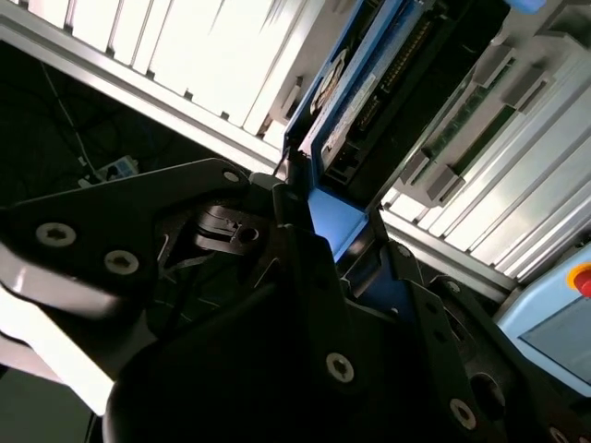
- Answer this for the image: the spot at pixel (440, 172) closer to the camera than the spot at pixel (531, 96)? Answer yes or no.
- No.
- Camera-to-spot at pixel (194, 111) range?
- Around 36.3 cm.
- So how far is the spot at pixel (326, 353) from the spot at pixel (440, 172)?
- Around 34.4 cm.
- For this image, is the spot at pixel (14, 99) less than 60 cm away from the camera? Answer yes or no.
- No.
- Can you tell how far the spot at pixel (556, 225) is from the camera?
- Around 40.8 cm.
